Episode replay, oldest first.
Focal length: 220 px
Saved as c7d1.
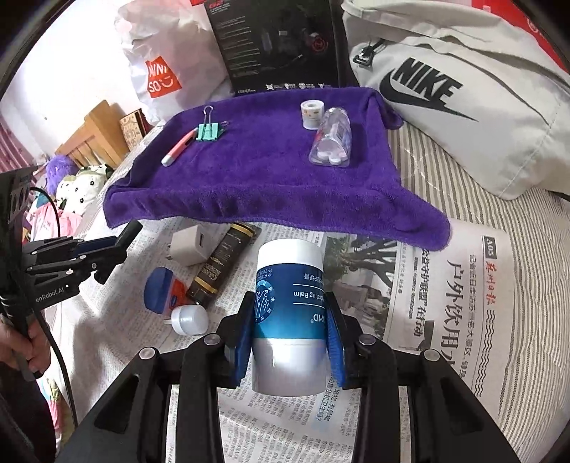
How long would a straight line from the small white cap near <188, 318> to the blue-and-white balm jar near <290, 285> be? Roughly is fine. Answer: Roughly 4in in a straight line.
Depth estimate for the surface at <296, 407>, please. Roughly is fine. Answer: 4in.
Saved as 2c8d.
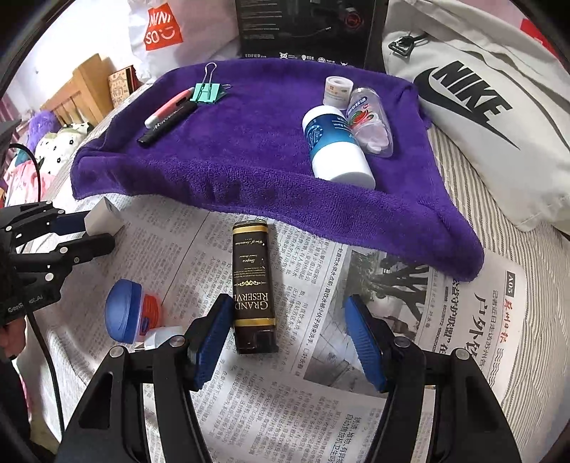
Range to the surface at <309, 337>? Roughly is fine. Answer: 4in, roughly.
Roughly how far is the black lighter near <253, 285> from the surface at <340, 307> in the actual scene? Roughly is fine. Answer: approx 2in
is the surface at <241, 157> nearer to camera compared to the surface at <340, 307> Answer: Nope.
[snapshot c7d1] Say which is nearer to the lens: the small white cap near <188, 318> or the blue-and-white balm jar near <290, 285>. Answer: The blue-and-white balm jar is in front.
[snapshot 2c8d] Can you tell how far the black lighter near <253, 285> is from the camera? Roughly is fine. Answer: 5in or so.
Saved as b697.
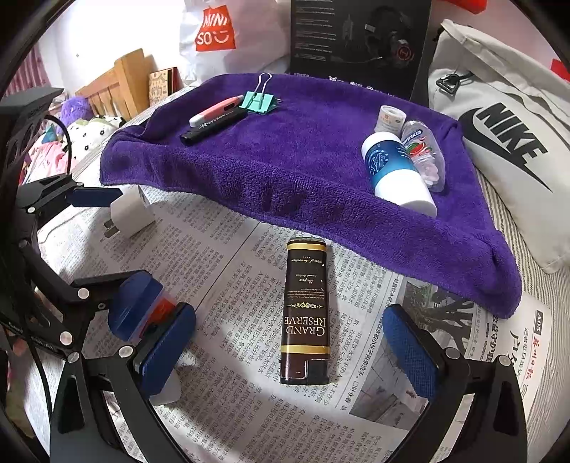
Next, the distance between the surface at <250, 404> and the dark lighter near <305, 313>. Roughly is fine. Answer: Looks like 2in.
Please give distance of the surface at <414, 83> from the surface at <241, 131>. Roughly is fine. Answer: I get 10in.
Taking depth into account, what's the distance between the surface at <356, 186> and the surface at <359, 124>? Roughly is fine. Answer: About 4in apart.
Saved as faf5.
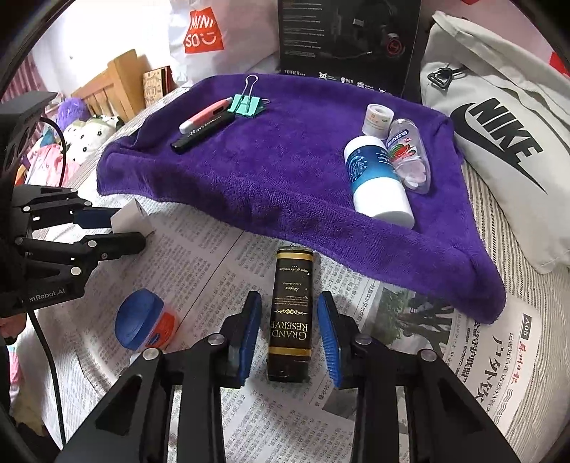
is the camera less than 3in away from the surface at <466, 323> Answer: Nope.
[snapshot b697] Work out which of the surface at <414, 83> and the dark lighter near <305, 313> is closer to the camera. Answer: The dark lighter near <305, 313>, by the look of it.
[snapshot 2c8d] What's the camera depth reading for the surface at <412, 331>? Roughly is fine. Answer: Estimated at 4in.
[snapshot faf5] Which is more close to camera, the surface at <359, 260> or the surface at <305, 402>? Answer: The surface at <305, 402> is closer to the camera.
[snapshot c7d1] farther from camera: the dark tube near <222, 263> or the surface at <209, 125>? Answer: The surface at <209, 125> is more distant.
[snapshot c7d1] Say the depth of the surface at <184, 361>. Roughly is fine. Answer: Roughly 2in.
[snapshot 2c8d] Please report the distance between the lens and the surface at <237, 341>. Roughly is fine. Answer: 4in from the camera.
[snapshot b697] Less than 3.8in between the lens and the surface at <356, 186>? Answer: Nope.
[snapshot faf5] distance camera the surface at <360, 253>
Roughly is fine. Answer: 5in or so.
